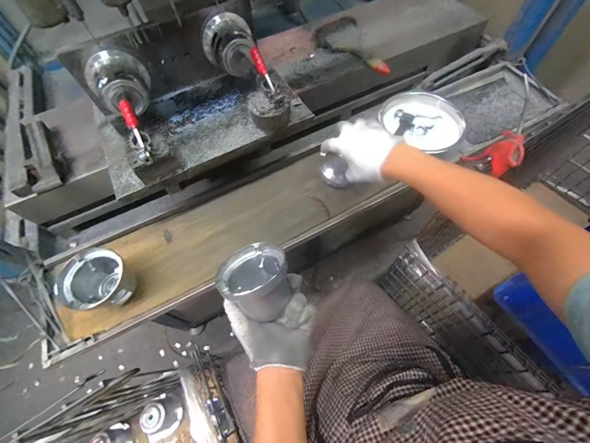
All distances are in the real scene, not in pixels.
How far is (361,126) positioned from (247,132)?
195 mm

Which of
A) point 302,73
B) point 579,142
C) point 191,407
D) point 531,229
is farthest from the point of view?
point 579,142

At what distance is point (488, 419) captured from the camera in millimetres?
217

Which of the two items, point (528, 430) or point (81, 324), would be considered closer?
point (528, 430)

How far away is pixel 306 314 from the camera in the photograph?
14.20 inches

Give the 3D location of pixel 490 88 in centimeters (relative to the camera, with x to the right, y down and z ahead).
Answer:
(48.7, -33.0, 66.4)

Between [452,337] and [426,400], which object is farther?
[452,337]

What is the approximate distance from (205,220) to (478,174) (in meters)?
0.459

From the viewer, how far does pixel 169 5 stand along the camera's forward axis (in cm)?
41.3

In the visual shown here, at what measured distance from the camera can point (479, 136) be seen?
0.597 m

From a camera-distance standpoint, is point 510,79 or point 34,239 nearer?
point 34,239

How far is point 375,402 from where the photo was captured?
378 mm

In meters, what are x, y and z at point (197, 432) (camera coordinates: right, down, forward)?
(-0.184, 0.400, 0.505)

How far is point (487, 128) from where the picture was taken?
23.74 inches

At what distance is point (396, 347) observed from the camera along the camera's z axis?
0.523 metres

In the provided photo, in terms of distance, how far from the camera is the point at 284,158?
1.913ft

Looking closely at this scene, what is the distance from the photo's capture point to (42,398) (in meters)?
1.061

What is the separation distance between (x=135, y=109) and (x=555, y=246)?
1.940 ft

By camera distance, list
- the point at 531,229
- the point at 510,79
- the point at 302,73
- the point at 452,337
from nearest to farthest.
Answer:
1. the point at 531,229
2. the point at 302,73
3. the point at 510,79
4. the point at 452,337

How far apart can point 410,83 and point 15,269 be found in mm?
973

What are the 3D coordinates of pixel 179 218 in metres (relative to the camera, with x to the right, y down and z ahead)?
(-0.230, -0.006, 0.529)

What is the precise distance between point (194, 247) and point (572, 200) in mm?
1563

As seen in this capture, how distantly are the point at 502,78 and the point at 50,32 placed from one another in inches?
51.78
